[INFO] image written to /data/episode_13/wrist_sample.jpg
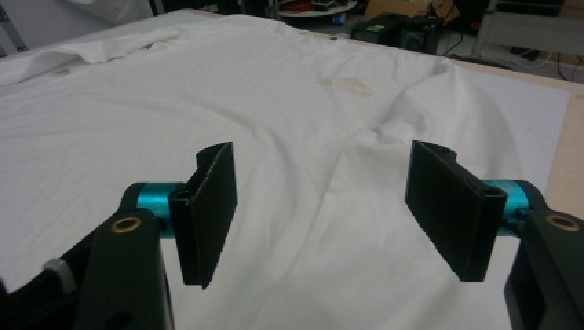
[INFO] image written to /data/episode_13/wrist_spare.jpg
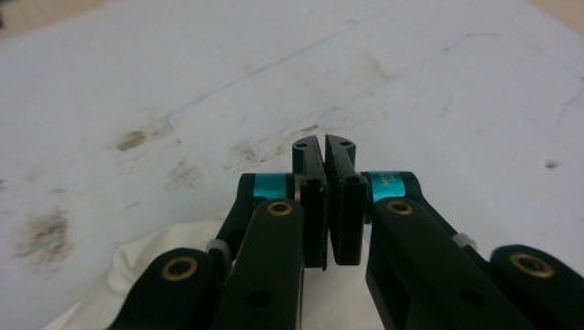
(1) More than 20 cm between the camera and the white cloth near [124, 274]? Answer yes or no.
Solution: No.
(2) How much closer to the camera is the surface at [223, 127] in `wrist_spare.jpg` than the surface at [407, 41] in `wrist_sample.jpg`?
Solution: 146.6 cm.
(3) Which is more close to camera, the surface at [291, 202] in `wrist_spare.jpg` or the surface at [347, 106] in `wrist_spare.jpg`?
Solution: The surface at [291, 202] in `wrist_spare.jpg`.
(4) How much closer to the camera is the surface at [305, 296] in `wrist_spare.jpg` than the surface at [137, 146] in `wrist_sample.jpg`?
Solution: 16.5 cm.
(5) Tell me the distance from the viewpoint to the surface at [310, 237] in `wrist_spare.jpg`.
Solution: 8.8 cm.
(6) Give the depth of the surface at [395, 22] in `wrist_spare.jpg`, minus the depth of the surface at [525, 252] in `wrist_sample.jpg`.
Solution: 14.5 cm.
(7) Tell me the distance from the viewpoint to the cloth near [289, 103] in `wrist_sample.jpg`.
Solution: 35.0 cm.
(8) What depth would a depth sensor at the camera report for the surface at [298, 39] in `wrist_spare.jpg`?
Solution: 21.1 cm.
